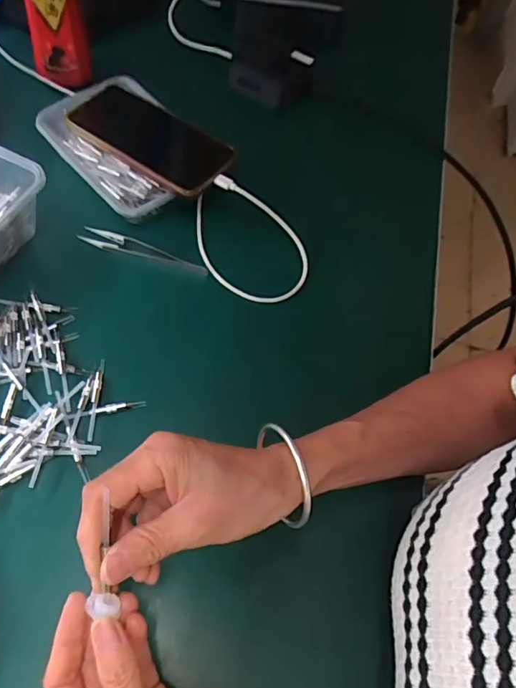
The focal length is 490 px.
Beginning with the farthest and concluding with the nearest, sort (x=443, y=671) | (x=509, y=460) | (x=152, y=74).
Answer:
(x=152, y=74), (x=509, y=460), (x=443, y=671)

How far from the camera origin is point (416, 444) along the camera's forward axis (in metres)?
0.333

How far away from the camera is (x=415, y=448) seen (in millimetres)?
331

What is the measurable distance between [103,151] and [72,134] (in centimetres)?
4.7

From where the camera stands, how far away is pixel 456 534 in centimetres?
25.5

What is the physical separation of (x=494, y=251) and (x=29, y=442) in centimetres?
156.1

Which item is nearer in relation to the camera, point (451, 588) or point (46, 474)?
point (451, 588)

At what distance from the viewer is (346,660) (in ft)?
1.087

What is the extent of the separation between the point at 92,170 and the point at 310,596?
0.414 m

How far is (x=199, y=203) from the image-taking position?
469mm

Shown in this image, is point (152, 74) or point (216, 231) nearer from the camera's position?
point (216, 231)

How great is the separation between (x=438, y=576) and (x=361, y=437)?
8.6cm

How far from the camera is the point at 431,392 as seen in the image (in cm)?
35.8

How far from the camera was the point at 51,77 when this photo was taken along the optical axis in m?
0.542

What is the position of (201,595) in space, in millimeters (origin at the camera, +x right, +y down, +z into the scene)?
(-41, 176, 328)

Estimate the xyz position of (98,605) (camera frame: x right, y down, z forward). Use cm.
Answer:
(-8.7, 14.2, 24.5)

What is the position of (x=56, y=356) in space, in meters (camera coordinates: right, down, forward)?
(-0.167, 0.011, 0.379)

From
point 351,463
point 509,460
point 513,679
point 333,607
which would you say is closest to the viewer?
point 513,679

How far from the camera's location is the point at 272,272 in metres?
0.482

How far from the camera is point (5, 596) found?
0.965ft

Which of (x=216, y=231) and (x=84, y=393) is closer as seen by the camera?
(x=84, y=393)

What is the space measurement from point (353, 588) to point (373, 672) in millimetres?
52

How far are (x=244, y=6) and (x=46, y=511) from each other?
0.637 m
